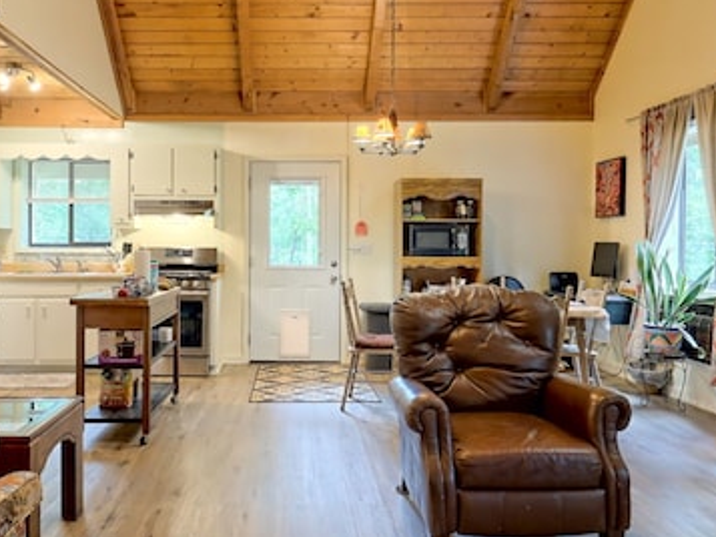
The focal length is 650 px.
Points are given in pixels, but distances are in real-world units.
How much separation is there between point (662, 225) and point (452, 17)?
260 centimetres

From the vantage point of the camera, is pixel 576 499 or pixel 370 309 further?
pixel 370 309

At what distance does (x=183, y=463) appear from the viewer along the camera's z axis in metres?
3.54

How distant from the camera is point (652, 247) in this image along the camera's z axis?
5.90 meters

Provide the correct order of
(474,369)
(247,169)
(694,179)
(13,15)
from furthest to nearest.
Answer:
(247,169), (694,179), (13,15), (474,369)

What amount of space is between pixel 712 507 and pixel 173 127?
5.57m

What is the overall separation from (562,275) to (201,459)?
4602 mm

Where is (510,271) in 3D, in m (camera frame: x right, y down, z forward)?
(1.56, 0.04, 7.16)

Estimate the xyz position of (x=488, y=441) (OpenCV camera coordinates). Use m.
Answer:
(0.49, 0.67, 2.60)

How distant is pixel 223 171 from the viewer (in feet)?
21.9

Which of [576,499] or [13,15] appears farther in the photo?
[13,15]

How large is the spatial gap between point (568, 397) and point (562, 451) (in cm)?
37

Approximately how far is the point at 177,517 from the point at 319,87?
4988 mm

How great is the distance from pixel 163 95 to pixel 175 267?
1820mm

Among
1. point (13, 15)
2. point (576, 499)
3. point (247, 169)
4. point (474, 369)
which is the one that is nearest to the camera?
point (576, 499)

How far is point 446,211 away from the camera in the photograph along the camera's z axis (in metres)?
6.97

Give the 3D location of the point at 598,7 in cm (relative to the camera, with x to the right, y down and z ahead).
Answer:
(214, -237, 638)

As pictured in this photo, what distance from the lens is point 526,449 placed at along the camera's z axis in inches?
100

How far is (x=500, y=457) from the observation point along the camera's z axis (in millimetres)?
2522

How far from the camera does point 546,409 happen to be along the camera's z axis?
3053 mm

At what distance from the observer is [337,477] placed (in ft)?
11.3

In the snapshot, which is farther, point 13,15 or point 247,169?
point 247,169

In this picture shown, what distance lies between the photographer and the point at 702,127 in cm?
526
